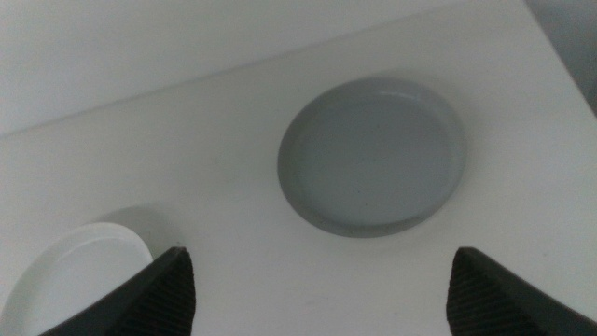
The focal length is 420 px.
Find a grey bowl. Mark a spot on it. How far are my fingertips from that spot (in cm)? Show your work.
Where the fingertips would meet: pixel (322, 279), depth ≈ 11.9 cm
Grey bowl: pixel (371, 155), depth ≈ 43.1 cm
Ahead = object depth - fingertip depth = 43.1 - 11.9 = 31.2 cm
Right of the fingertips ≈ 6.8 cm
Down from the fingertips ≈ -4.4 cm
Straight-line distance = √(ahead² + right² + down²) = √(31.2² + 6.8² + (-4.4)²) = 32.2 cm
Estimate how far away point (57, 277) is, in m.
0.463
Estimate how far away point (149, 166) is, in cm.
52.7
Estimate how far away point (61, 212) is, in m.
0.523
